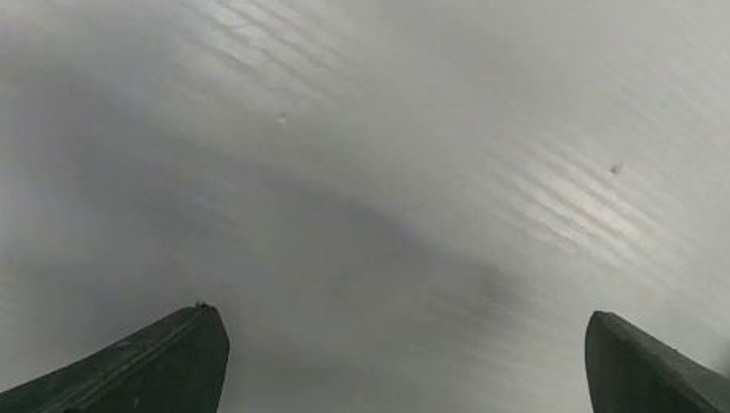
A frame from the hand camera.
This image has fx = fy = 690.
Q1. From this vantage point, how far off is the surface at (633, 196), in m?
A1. 0.188 m.

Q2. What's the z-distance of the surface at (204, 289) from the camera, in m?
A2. 0.158 m.

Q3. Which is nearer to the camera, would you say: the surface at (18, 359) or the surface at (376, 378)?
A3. The surface at (18, 359).

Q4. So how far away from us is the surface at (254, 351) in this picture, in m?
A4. 0.165 m.

